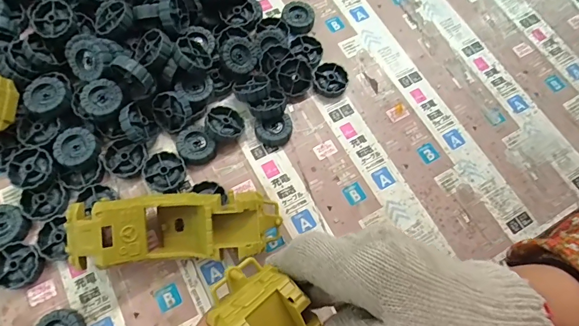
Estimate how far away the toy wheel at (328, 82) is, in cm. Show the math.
Opposite edges: (313, 80), (348, 80)
Real span ≈ 3.7 cm
Span in pixels = 348 − 313 = 35 px
Focal length ≈ 380 px
Distance = focal length × real span / span in pixels = 380 × 3.7 / 35 = 40.2 cm
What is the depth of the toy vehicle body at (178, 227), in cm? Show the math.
Opposite edges: (67, 235), (281, 220)
Real span ≈ 18.5 cm
Span in pixels = √((281 − 67)² + (235 − 220)²) = 215 px
Distance = focal length × real span / span in pixels = 380 × 18.5 / 215 = 32.7 cm
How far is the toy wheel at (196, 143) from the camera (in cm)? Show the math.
Opposite edges: (175, 145), (216, 145)
Real span ≈ 4.1 cm
Span in pixels = 216 − 175 = 41 px
Distance = focal length × real span / span in pixels = 380 × 4.1 / 41 = 38.0 cm
